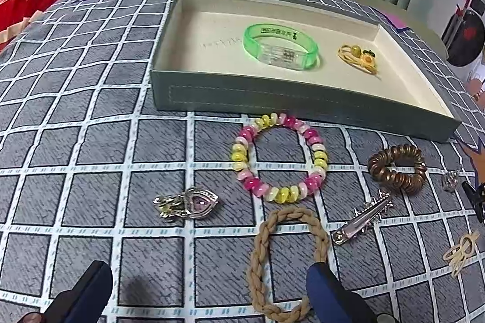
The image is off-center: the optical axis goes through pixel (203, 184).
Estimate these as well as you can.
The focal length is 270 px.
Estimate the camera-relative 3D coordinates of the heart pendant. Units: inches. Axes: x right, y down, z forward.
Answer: (-0.4, 0.3, 5.8)
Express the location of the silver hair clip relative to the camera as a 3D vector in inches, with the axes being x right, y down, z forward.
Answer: (3.7, 0.6, 5.7)
